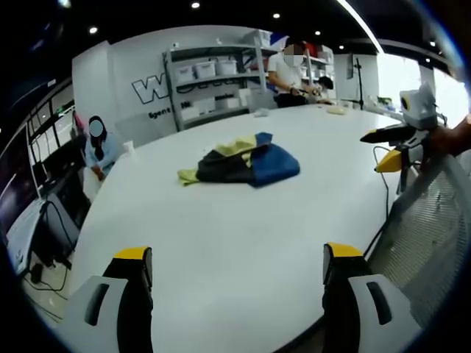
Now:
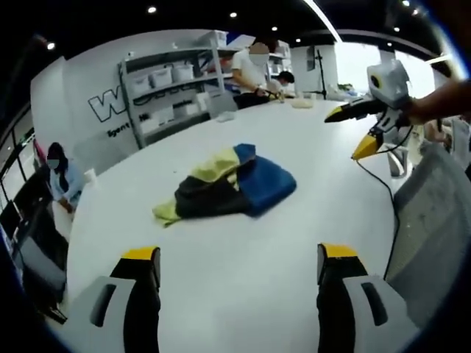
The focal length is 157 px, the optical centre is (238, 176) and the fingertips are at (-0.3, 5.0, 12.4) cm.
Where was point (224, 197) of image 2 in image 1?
[234, 168]
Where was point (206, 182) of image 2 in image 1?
[224, 156]
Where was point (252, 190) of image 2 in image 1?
[260, 167]
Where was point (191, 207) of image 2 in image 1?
[208, 173]
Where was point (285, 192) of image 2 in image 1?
[288, 174]
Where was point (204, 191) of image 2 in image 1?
[220, 162]
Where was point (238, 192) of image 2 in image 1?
[249, 168]
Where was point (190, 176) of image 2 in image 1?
[213, 150]
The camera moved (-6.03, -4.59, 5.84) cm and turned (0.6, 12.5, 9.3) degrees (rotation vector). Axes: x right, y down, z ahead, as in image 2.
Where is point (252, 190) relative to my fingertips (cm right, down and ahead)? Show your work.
Same point in image 1: (260, 167)
Lens distortion: small
Corrected for the turn = (260, 167) rotated by (-0.6, -12.5, -9.3) degrees = (224, 168)
Parallax in x = 224 - 252 = -28 px
Pixels from centre = 224 - 238 = -14 px
Depth = (focal length * move right - pixels from centre * move ahead) / parallax = (157 * (-6.03) - (-14) * 5.84) / (-28) = (-946.71 - (-81.76)) / (-28) = -864.95 / (-28) = 30.9 cm
Right of the camera = (x - centre x) * depth / focal length = (252 - 238) * 30.9 / 157 = 2.8 cm
Down from the camera = (y - centre y) * depth / focal length = (190 - 176) * 30.9 / 157 = 2.8 cm
Offset = (right, down, depth) - fingertips = (2.8, 2.8, 30.9) - (-0.3, 5.0, 12.4) = (3.1, -2.2, 18.5) cm
Between the fingers? no
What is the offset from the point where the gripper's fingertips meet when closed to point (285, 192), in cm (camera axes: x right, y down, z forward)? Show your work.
Same point in image 1: (288, 174)
Lens distortion: small
Corrected for the turn = (288, 174) rotated by (-0.6, -12.5, -9.3) degrees = (252, 171)
Parallax in x = 252 - 285 = -33 px
Pixels from centre = 252 - 238 = 14 px
Depth = (focal length * move right - pixels from centre * move ahead) / parallax = (157 * (-6.03) - 14 * 5.84) / (-33) = (-946.71 - 81.76) / (-33) = -1028.47 / (-33) = 31.2 cm
Right of the camera ~ 9.8 cm
Down from the camera ~ 3.3 cm
Offset = (right, down, depth) - fingertips = (9.8, 3.3, 31.2) - (-0.3, 5.0, 12.4) = (10.1, -1.7, 18.8) cm
Between the fingers? no
